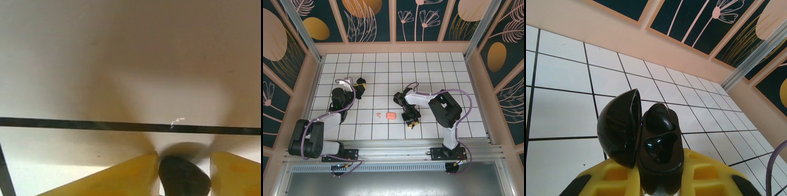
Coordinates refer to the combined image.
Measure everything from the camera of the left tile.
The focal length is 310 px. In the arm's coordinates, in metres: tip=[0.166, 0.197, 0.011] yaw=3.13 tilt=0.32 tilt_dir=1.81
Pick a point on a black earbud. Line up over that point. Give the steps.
Black earbud: at (181, 180)
Where the gripper would land: (183, 169)
Error right in the picture: about -0.001 m
Error up in the picture: about 0.001 m
Picture right, in the arm's axes = (cos(yaw), sin(yaw)) = (cos(3.13), sin(3.13)) = (-1.000, 0.012)
Picture up, in the arm's axes = (-sin(yaw), cos(yaw)) = (-0.012, -1.000)
Move = error right * picture right + error up * picture up = -0.001 * (-1.000, 0.012) + 0.001 * (-0.012, -1.000) = (0.001, -0.001) m
New position = tip + move = (0.166, 0.197) + (0.001, -0.001) = (0.167, 0.196) m
Distance to move = sqrt(0.001^2 + (-0.001)^2) = 0.001 m
Lined up already (within 0.02 m)? 0.001 < 0.02, so yes
